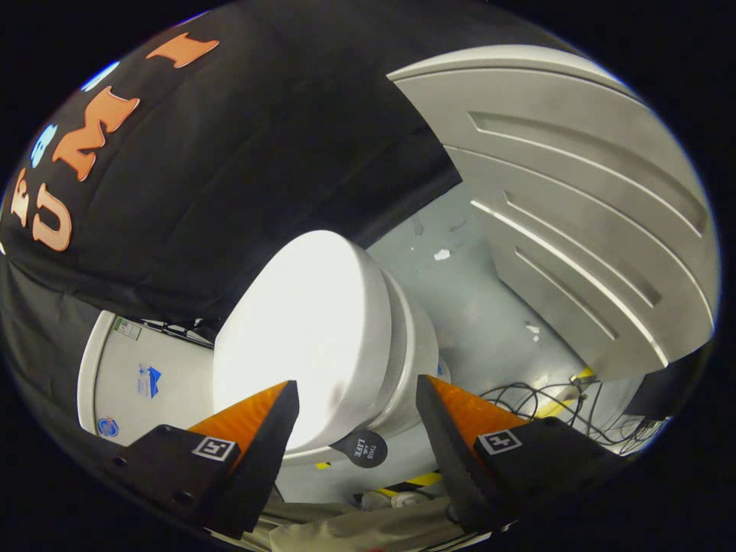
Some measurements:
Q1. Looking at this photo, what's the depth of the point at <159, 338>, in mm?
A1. 433 mm.

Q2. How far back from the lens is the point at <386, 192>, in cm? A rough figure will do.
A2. It's roughly 95 cm from the lens.

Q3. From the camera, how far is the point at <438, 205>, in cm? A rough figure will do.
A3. 104 cm or so.

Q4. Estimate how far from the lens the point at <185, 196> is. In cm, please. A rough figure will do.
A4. 65 cm, roughly.

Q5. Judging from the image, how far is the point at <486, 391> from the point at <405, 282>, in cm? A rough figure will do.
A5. It comes to 47 cm.

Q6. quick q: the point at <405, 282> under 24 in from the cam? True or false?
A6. False.

